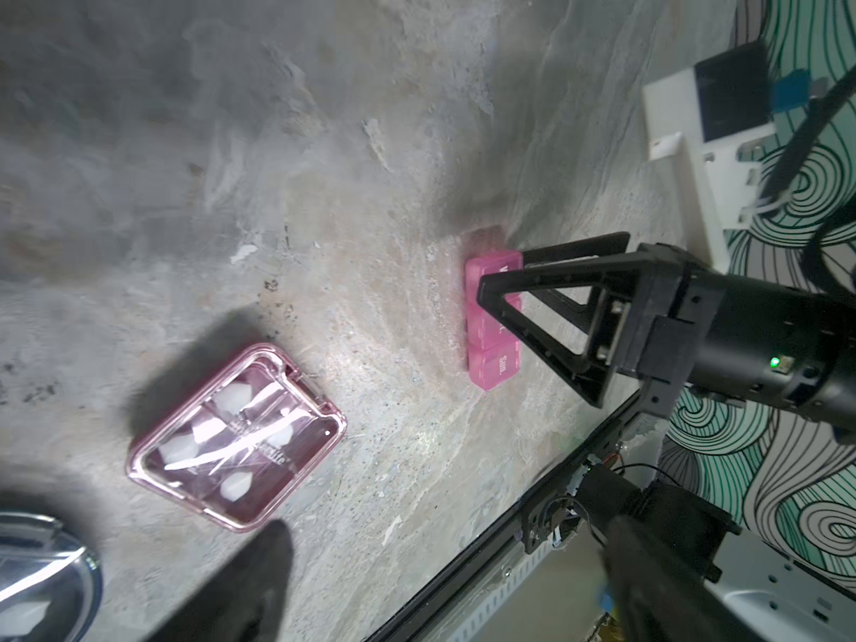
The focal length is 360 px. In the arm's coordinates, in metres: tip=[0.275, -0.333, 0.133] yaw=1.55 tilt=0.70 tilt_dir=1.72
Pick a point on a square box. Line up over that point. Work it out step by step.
Square box: at (237, 440)
Spot straight below the gripper: (304, 375)
Gap right in the picture ≈ -0.033 m
Gap up in the picture ≈ -0.019 m
Picture right, in the arm's axes = (cos(yaw), sin(yaw)) = (cos(1.55), sin(1.55)) = (0.021, 1.000)
Picture up, in the arm's axes = (-sin(yaw), cos(yaw)) = (-1.000, 0.021)
Move = gap right * picture right + gap up * picture up = -0.033 * (0.021, 1.000) + (-0.019) * (-1.000, 0.021) = (0.018, -0.033) m
Goal = tip + move = (0.275, -0.333) + (0.018, -0.033) = (0.293, -0.366) m
Length of the move = sqrt(0.018^2 + (-0.033)^2) = 0.038 m
Lined up before the move (within 0.02 m)? 0.038 >= 0.02, so no
